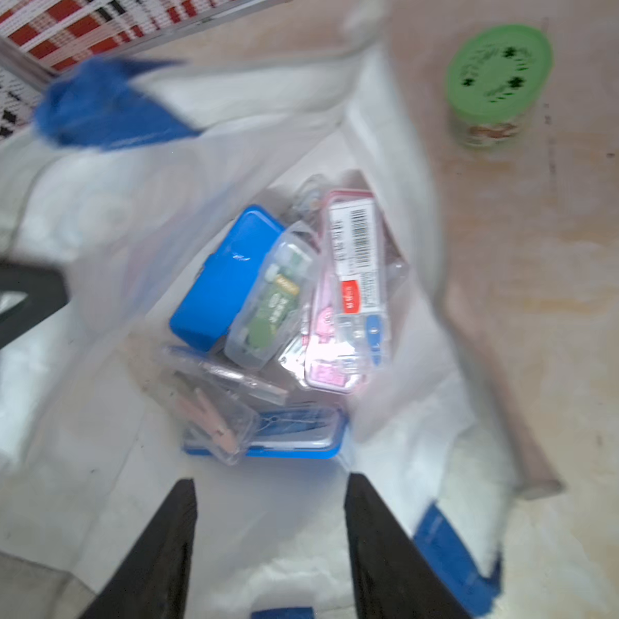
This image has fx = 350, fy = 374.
In the left-right direction, how far is the green-lidded jar from the fingers?
right: 6.9 inches

Estimate how much forward motion is left before the fingertips draw level with the green-lidded jar.
9.6 inches

Vertical offset of the green-lidded jar w.r.t. gripper axis, gripper frame.
up: 4.6 inches

